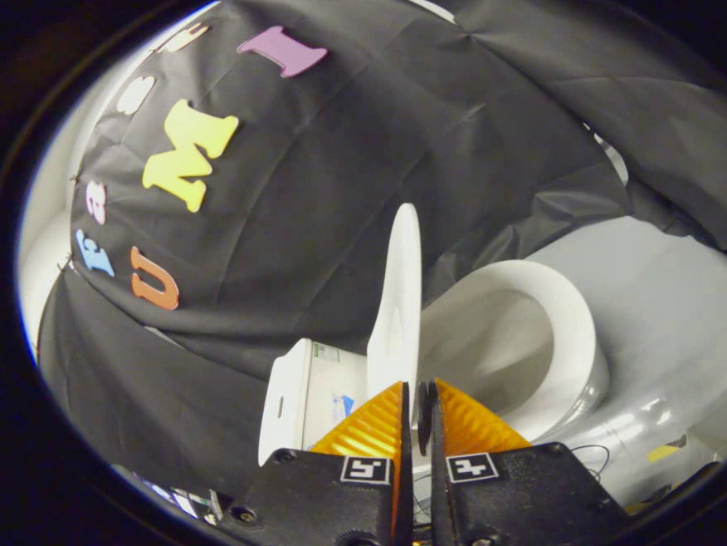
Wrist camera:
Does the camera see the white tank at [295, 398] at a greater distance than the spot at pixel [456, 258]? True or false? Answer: false
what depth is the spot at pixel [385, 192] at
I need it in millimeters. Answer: 883 millimeters
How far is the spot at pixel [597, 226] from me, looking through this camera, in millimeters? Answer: 650 millimeters
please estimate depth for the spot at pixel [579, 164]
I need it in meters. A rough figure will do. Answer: 0.61 meters
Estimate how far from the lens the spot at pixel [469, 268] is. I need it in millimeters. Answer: 1124 millimeters
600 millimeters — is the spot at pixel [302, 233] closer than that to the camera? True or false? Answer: false
